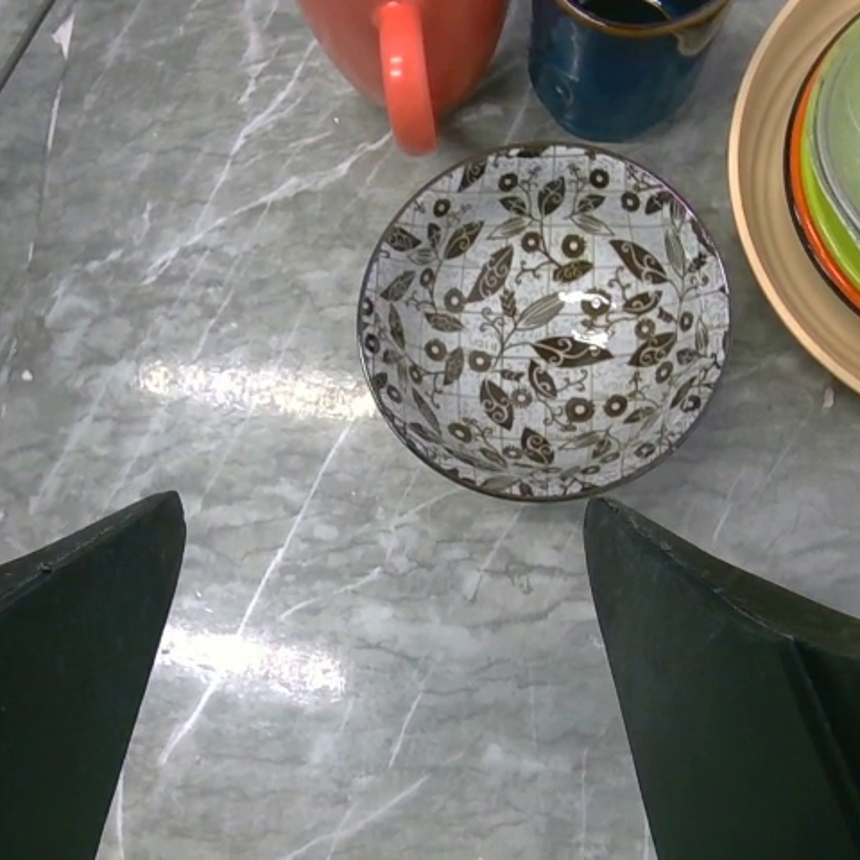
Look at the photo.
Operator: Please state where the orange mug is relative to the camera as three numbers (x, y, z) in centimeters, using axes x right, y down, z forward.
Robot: [0.4, -10.9, 20.5]
